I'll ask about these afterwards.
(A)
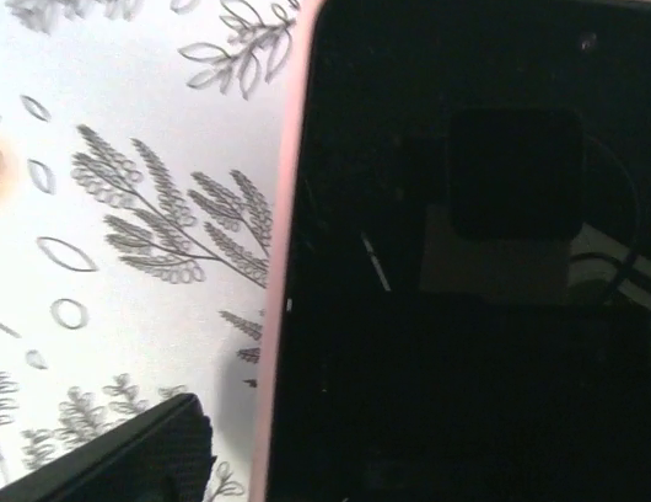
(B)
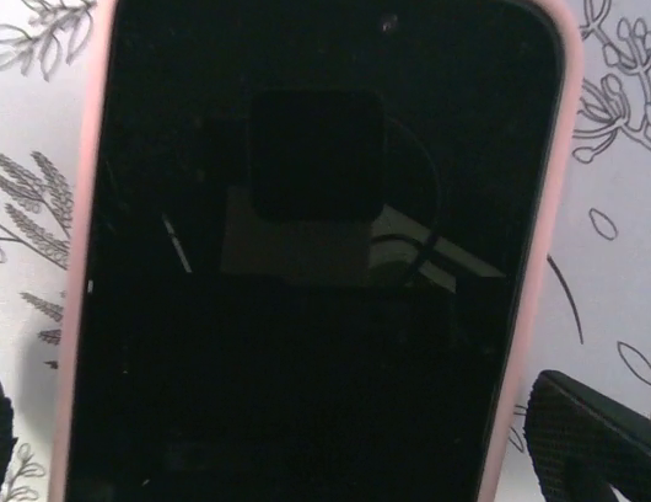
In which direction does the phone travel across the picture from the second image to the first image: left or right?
Right.

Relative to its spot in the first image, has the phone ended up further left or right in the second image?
Left.

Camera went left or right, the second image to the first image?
Left.

